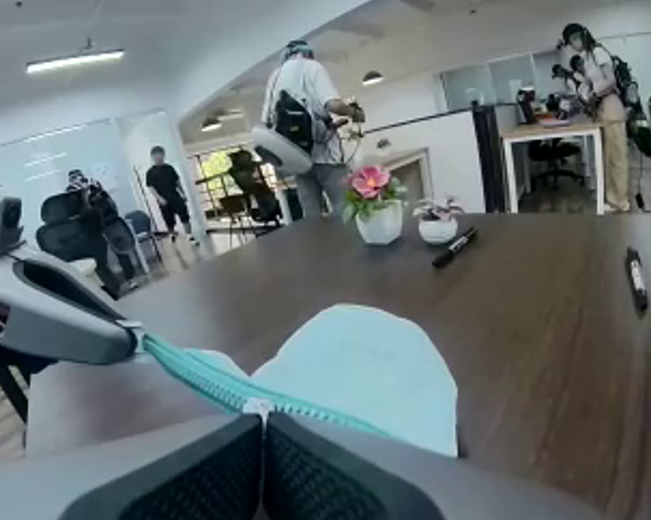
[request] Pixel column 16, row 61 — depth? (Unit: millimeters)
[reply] 2760
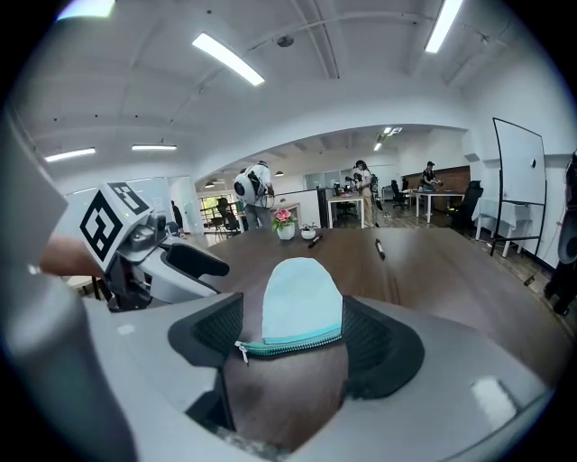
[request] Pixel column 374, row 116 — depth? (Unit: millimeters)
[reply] 1806
